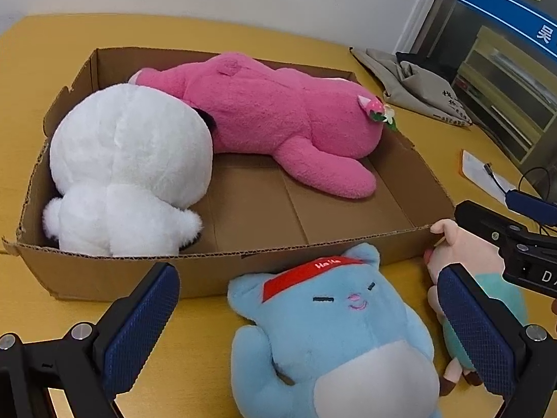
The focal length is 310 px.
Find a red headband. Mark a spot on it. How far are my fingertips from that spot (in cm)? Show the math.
Where the fingertips would meet: pixel (309, 251), depth: about 13.1 cm
Red headband: pixel (309, 273), depth: about 22.2 cm
Ahead = object depth - fingertip depth = 22.2 - 13.1 = 9.1 cm
Right of the fingertips: about 0.0 cm
Down from the fingertips: about 4.1 cm
Distance = sqrt(ahead^2 + right^2 + down^2) = sqrt(9.1^2 + 0.0^2 + 4.1^2) = 10.0 cm
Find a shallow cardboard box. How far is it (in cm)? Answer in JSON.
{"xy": [231, 271], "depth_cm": 22.7}
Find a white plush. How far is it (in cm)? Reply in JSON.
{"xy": [130, 169], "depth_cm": 20.6}
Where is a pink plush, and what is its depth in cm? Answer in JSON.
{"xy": [282, 123], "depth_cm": 37.2}
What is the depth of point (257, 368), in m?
0.181
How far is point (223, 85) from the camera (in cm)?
34.1
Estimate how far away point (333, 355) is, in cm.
17.6
